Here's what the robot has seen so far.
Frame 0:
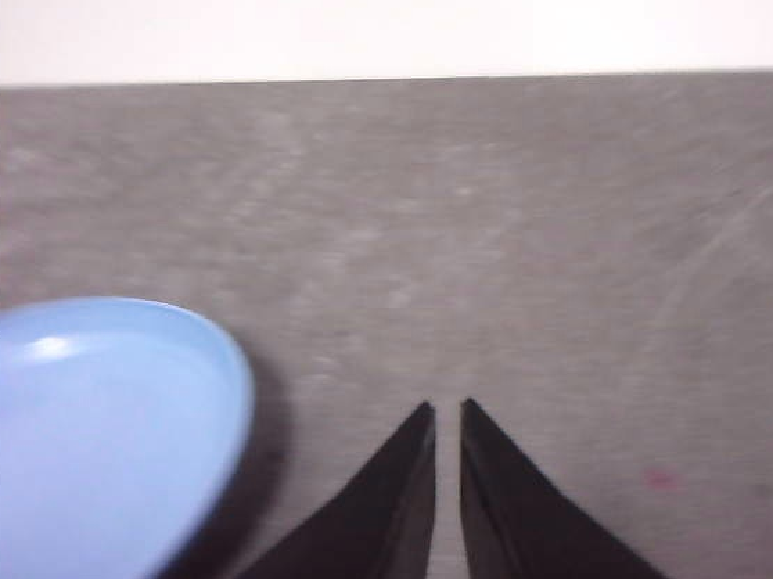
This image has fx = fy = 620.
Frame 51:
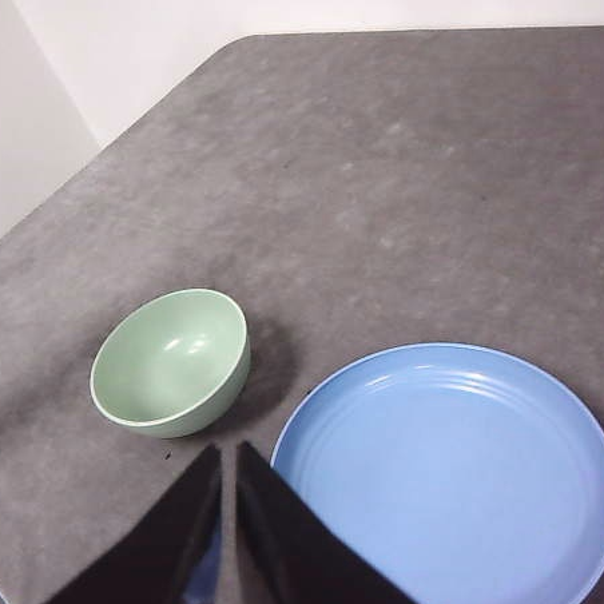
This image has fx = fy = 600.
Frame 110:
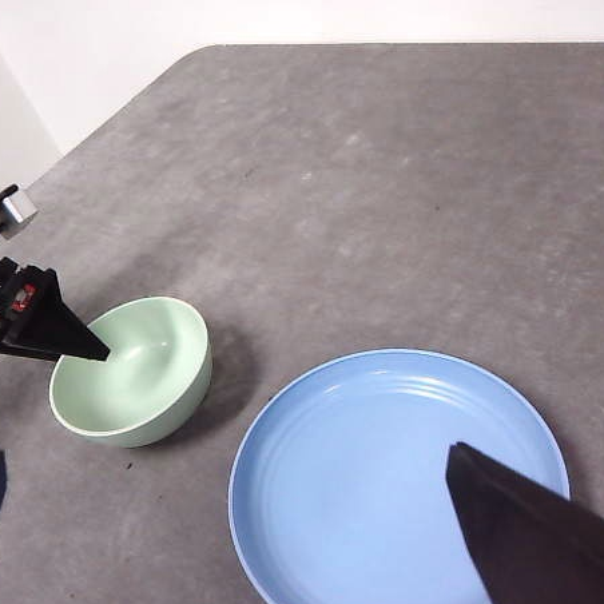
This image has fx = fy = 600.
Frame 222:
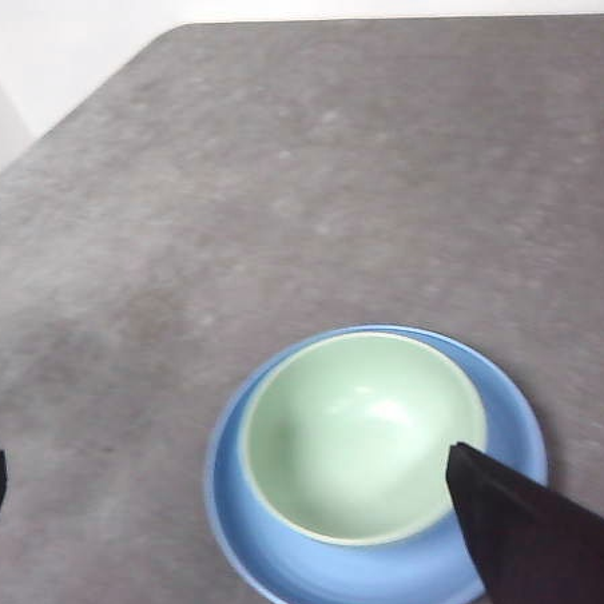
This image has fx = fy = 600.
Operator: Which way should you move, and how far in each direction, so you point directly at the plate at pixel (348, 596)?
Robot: right by 6.8 centimeters / down by 19.5 centimeters
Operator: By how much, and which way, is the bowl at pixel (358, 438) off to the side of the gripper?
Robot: right by 8.7 centimeters
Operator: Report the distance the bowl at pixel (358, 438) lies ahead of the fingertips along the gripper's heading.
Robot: approx. 23.9 centimeters
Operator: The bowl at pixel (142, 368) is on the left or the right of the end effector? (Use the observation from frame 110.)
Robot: left
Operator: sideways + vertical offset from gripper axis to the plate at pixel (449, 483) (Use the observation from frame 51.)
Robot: right by 13.8 centimeters / down by 15.8 centimeters
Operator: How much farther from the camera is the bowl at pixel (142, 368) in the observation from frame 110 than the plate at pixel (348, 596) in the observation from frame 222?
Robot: 18.8 centimeters
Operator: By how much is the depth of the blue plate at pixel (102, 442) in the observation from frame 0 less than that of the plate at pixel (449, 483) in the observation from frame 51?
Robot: 10.3 centimeters
